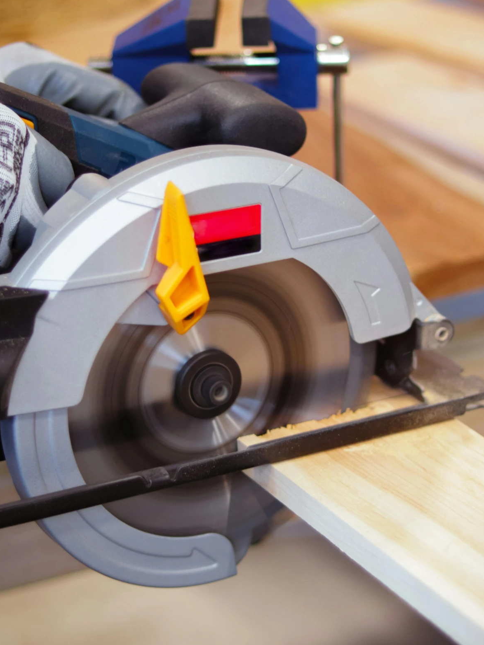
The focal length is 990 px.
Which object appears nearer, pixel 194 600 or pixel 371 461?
pixel 371 461

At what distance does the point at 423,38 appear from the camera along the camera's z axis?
367 centimetres

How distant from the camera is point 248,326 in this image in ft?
3.55

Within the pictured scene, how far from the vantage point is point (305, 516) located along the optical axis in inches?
40.5

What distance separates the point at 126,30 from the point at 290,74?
0.87ft

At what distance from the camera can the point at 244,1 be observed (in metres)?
1.40

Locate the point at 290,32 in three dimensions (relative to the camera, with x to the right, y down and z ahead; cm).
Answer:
(7, -41, 138)

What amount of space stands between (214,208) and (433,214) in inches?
48.1

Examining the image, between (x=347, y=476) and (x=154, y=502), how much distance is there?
21 cm

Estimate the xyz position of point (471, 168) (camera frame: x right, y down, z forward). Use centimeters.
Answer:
(59, -39, 254)

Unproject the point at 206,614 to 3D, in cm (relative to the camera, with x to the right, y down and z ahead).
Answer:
(-5, 37, 127)

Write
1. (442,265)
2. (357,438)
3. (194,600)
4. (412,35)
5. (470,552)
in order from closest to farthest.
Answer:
(470,552) → (357,438) → (194,600) → (442,265) → (412,35)

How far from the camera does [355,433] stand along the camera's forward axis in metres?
1.08

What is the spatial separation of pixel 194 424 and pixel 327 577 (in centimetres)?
37

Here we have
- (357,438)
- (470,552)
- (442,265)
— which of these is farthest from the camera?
(442,265)

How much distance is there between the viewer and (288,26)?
1385 millimetres

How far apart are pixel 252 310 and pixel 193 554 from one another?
0.28 metres

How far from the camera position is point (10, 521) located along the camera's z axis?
94 cm

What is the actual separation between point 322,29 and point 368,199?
74.9 inches

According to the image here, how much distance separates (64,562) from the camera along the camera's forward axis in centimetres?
120

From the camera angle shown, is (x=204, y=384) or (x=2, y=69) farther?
(x=2, y=69)

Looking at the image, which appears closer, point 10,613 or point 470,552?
point 470,552

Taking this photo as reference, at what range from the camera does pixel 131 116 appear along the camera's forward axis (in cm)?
113
